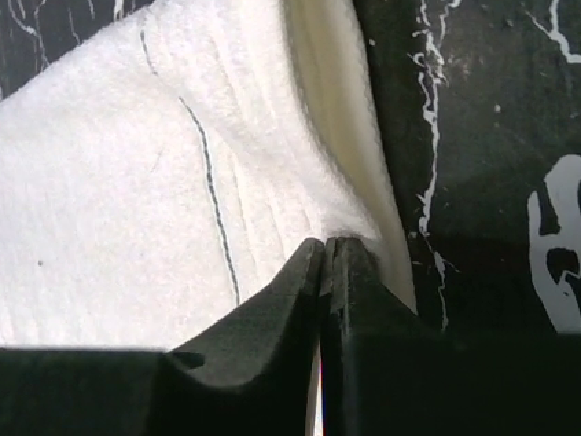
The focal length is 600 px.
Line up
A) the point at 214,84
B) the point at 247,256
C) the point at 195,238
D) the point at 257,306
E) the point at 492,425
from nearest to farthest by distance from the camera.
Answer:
1. the point at 492,425
2. the point at 257,306
3. the point at 214,84
4. the point at 247,256
5. the point at 195,238

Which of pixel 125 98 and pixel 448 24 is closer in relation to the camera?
pixel 448 24

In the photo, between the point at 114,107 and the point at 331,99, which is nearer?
the point at 331,99

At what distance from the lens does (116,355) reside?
3.6 cm

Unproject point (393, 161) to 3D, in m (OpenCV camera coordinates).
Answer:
(0.024, -0.013, 0.138)

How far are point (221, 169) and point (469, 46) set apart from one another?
0.298 feet

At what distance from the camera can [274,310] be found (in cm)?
9.6

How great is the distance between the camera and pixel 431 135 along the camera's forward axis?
12.7cm

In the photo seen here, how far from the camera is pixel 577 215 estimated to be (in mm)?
105

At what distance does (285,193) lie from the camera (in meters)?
0.161

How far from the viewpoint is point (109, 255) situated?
26.9 cm

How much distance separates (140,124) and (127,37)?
3.4cm

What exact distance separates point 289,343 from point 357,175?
0.059m

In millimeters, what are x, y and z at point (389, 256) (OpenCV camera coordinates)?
(23, 9, 137)

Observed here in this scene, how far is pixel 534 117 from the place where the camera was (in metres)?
0.107

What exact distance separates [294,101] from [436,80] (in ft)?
0.105

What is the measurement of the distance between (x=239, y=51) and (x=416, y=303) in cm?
7.4

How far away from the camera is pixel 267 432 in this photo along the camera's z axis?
0.068 meters

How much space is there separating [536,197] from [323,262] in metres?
0.050

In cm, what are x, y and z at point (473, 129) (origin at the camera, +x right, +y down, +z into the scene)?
(3.8, -1.8, 11.8)

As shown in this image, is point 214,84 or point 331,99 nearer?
point 331,99

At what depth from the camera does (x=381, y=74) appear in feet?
0.441

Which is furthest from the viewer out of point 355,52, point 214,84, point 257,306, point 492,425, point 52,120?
point 52,120
